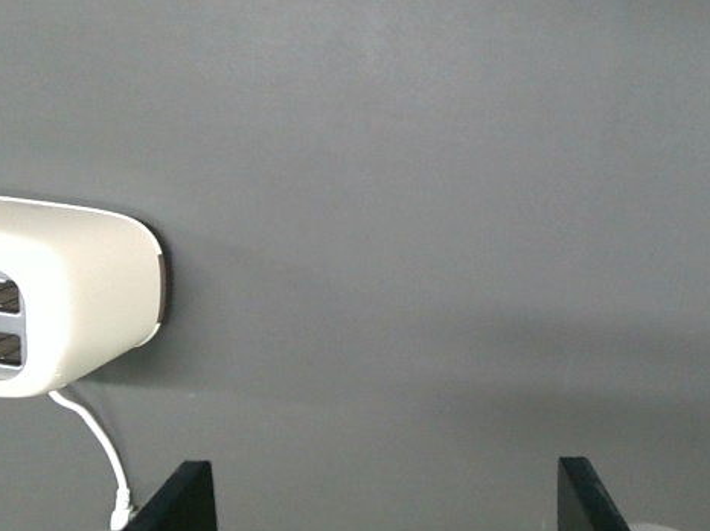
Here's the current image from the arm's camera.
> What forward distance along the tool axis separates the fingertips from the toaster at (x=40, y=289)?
26.6cm
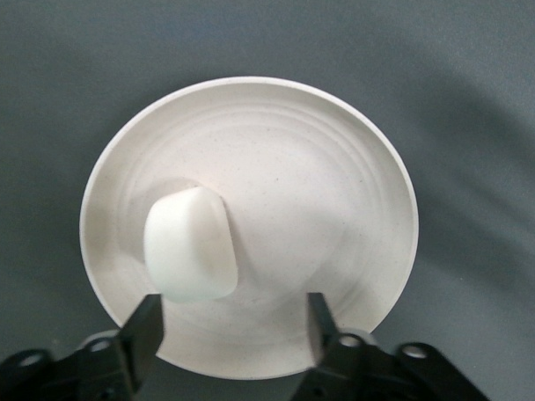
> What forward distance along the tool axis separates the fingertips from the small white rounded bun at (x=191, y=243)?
2.1cm
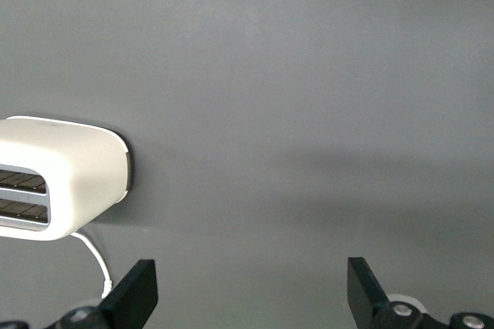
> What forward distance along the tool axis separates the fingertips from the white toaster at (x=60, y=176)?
24.7cm
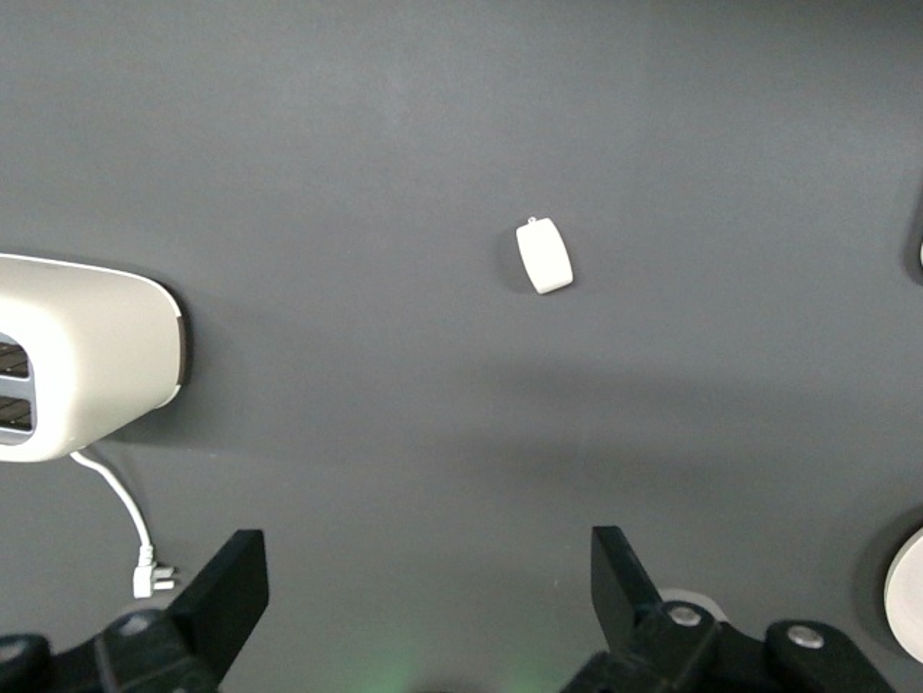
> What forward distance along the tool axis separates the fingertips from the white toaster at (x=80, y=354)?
25.2cm
